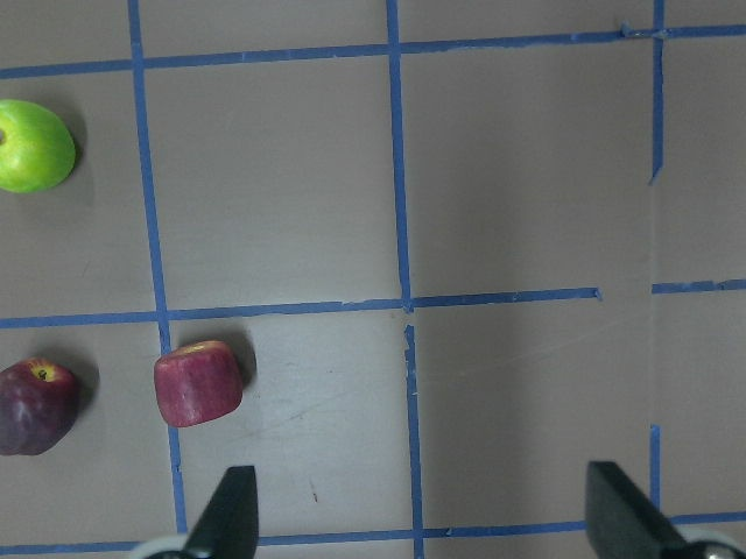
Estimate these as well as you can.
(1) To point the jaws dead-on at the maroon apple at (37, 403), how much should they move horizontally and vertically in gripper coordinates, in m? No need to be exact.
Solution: left by 0.31; down by 0.09
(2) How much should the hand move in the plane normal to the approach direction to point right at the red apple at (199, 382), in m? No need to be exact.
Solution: left by 0.17; down by 0.06
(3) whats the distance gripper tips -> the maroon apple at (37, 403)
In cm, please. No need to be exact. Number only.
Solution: 45
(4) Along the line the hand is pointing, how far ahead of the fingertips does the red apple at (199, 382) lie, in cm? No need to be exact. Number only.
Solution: 30
